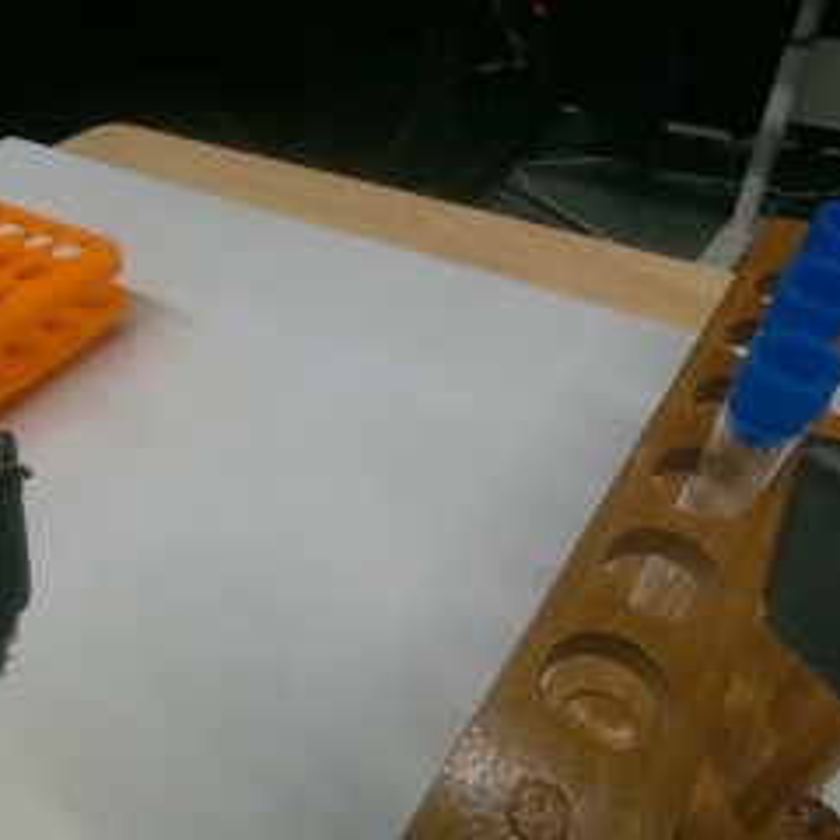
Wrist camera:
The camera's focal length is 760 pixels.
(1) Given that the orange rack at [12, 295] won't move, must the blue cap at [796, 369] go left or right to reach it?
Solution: left
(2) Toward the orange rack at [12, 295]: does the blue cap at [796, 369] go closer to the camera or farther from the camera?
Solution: farther
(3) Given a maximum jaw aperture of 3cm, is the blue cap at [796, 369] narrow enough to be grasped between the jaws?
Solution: Yes
